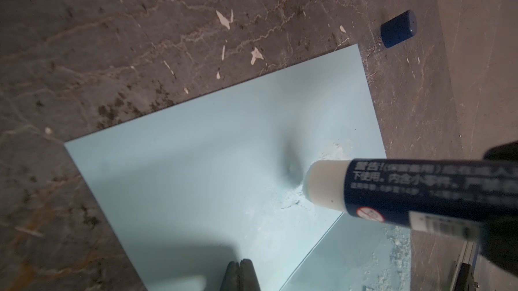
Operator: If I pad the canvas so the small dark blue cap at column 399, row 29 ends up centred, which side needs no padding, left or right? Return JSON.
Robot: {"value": "left"}
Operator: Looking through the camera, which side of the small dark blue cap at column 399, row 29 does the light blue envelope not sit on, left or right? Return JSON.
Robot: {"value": "right"}
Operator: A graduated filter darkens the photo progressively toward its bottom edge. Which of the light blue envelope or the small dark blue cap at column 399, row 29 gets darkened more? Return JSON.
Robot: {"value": "the light blue envelope"}
